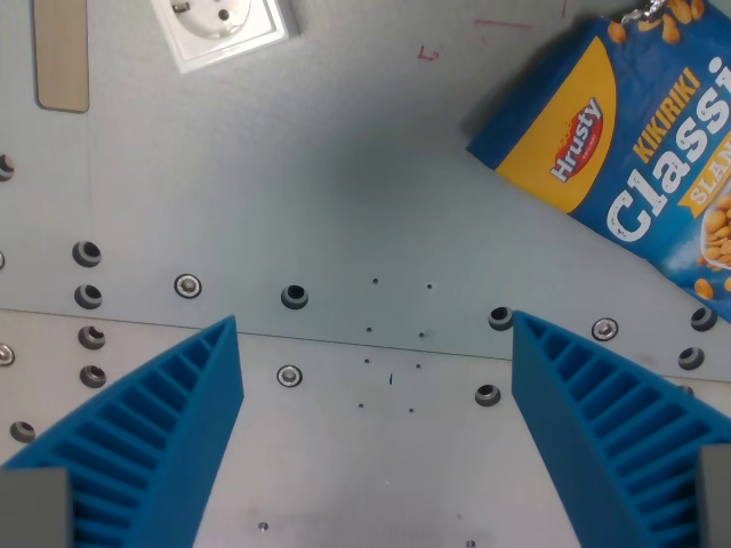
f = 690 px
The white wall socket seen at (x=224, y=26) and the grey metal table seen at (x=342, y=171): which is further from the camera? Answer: The grey metal table, by depth.
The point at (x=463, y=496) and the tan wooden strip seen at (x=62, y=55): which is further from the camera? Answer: The point at (x=463, y=496), by depth.
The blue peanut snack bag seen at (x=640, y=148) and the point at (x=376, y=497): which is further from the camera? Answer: The point at (x=376, y=497), by depth.
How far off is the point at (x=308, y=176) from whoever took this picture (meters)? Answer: The depth is 0.427 m.
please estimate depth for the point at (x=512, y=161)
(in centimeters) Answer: About 38.7 cm from the camera.
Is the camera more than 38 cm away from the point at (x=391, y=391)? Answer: Yes.
